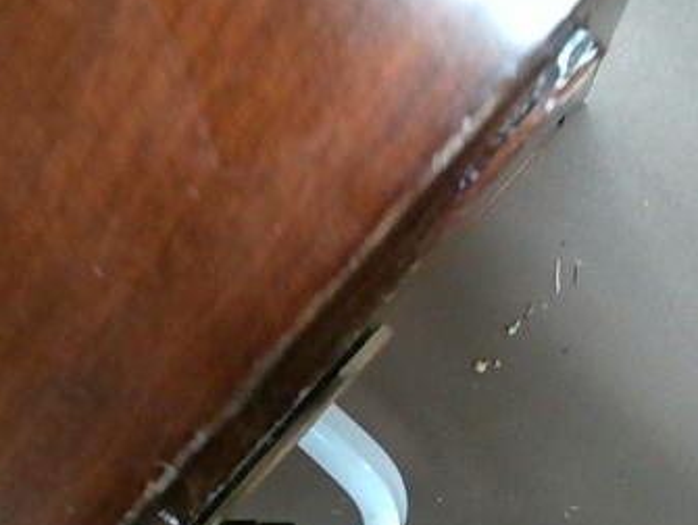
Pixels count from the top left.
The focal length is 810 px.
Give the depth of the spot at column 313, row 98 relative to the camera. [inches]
Depth: 3.8 in.
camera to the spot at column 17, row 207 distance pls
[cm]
Its depth is about 10.7 cm.
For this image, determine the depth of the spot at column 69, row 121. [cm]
Roughly 10.4 cm.
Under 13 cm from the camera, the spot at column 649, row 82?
No
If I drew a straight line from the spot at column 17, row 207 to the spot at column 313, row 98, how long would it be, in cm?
Roughly 4.4 cm.
